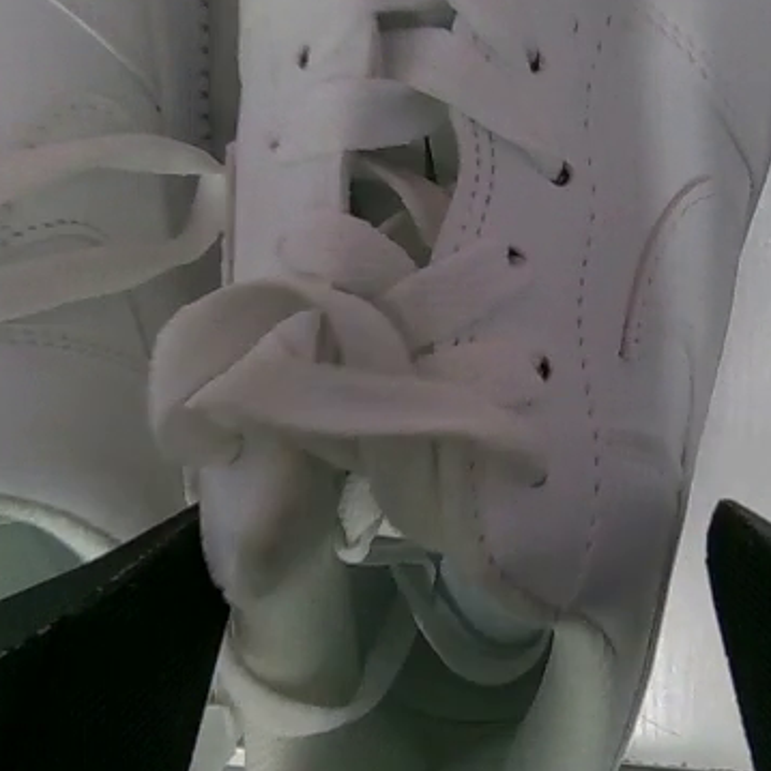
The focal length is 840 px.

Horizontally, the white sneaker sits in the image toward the right.
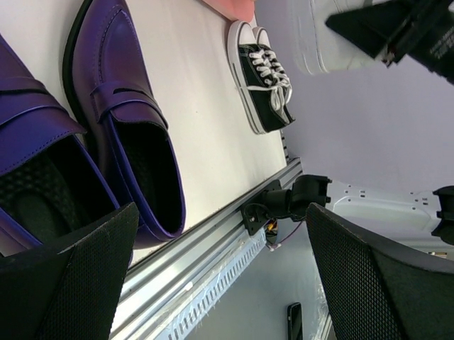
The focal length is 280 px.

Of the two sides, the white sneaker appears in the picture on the right.
